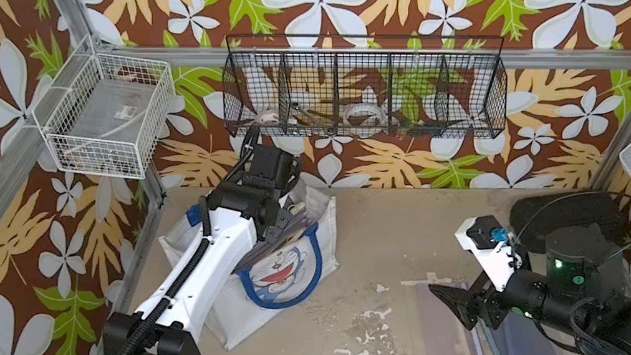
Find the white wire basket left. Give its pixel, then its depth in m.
(96, 113), 0.876 m
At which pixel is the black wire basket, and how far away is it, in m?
(285, 85), 0.985 m
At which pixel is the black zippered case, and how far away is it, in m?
(603, 214), 1.104 m
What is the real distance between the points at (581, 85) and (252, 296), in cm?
85.4
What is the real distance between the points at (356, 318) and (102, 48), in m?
0.769
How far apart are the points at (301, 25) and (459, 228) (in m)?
0.595
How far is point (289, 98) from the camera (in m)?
1.013
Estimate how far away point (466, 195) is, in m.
1.239
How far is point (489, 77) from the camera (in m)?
0.971
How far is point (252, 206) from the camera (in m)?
0.600
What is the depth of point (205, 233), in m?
0.555
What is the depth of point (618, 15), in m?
0.903
